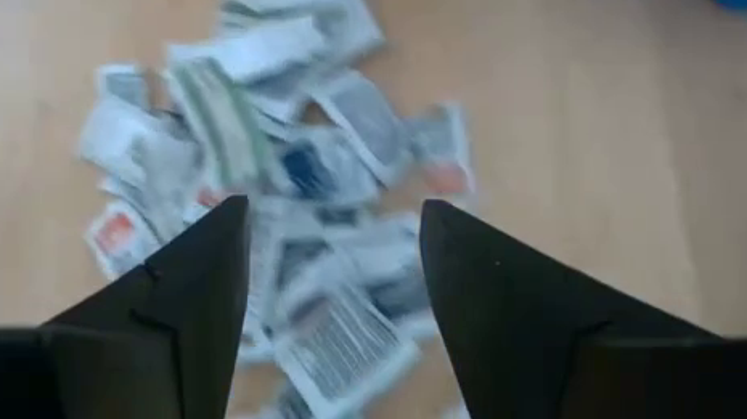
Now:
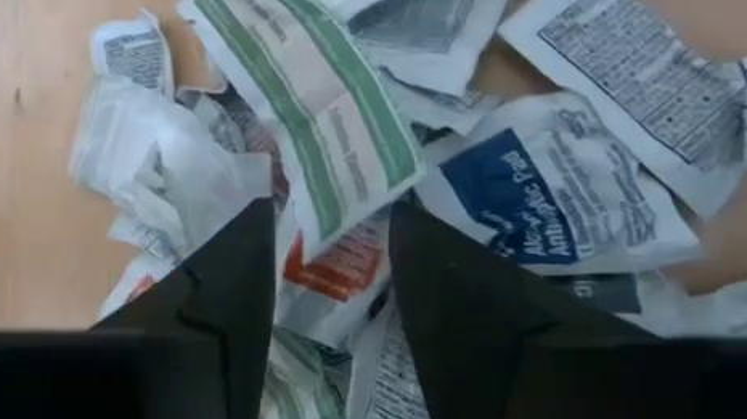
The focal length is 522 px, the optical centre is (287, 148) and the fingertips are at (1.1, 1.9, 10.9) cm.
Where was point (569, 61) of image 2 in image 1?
[342, 113]
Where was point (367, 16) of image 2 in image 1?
[254, 84]
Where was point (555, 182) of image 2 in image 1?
[326, 165]
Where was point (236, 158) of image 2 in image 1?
[180, 145]
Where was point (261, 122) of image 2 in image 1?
[195, 130]
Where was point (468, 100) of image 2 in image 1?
[291, 123]
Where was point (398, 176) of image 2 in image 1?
[253, 156]
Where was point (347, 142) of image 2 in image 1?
[237, 142]
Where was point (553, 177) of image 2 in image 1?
[326, 163]
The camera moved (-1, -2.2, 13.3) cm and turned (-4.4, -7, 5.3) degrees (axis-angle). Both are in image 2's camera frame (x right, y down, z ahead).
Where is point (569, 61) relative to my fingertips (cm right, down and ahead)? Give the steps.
In image 1: (342, 113)
Lens distortion: small
Corrected for the turn = (342, 113) rotated by (4.4, 7, -5.3) degrees = (403, 63)
Shift in x = 403 - 569 = -166 px
Pixels from centre = 403 - 287 = 116 px
Depth = (focal length * move right - pixels from centre * move ahead) / shift = (522 * (-1) - 116 * 13.3) / (-166) = (-522 - 1542.8) / (-166) = -2064.8 / (-166) = 12.4 cm
Right of the camera = (x - centre x) * depth / focal length = (569 - 287) * 12.4 / 522 = 6.7 cm
Down from the camera = (y - centre y) * depth / focal length = (61 - 148) * 12.4 / 522 = -2.1 cm
From the fingertips = (right, down, depth) - fingertips = (6.7, -2.1, 12.4) - (1.1, 1.9, 10.9) = (5.6, -4.0, 1.5) cm
Between the fingers? no
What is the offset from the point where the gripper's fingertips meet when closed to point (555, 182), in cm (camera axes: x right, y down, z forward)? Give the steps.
In image 1: (326, 165)
Lens distortion: small
Corrected for the turn = (326, 165) rotated by (4.4, 7, -5.3) degrees = (391, 118)
Shift in x = 391 - 555 = -164 px
Pixels from centre = 391 - 287 = 104 px
Depth = (focal length * move right - pixels from centre * move ahead) / shift = (522 * (-1) - 104 * 13.3) / (-164) = (-522 - 1383.2) / (-164) = -1905.2 / (-164) = 11.6 cm
Right of the camera = (x - centre x) * depth / focal length = (555 - 287) * 11.6 / 522 = 6.0 cm
Down from the camera = (y - centre y) * depth / focal length = (182 - 148) * 11.6 / 522 = 0.8 cm
From the fingertips = (right, down, depth) - fingertips = (6.0, 0.8, 11.6) - (1.1, 1.9, 10.9) = (4.9, -1.1, 0.7) cm
Between the fingers? maybe
